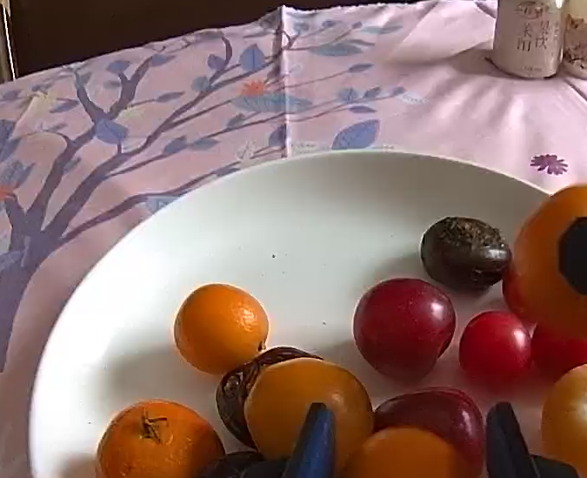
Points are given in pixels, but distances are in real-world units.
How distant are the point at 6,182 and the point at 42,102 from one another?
137 millimetres

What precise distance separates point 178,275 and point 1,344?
0.11 metres

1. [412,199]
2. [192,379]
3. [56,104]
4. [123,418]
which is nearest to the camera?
[123,418]

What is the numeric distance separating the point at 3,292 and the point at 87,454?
14.8 centimetres

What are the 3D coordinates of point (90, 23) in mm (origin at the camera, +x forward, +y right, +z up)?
(1035, -456, 460)

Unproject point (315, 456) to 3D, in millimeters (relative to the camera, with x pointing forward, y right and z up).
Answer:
(98, 3, -42)

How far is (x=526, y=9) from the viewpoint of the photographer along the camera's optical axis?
402 mm

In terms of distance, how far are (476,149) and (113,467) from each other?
29.8 cm

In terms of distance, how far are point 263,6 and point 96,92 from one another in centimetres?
71.9

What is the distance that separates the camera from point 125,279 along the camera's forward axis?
23.7 centimetres

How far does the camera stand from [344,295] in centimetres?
24.5

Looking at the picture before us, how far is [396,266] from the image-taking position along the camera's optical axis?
0.25 metres

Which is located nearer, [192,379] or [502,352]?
[502,352]

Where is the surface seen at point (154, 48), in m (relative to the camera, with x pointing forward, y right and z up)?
(0.554, -0.160, 0.209)

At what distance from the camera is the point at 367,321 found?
0.633ft

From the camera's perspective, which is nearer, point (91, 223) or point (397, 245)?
point (397, 245)

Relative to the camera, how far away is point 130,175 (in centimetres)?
35.9

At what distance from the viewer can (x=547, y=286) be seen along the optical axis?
123 mm

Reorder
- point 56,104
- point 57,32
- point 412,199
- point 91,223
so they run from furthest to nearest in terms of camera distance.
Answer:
point 57,32
point 56,104
point 91,223
point 412,199

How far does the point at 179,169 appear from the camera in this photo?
36.2 cm

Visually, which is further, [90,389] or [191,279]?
[191,279]

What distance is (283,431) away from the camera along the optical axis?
0.14 metres

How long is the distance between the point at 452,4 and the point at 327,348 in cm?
53.3
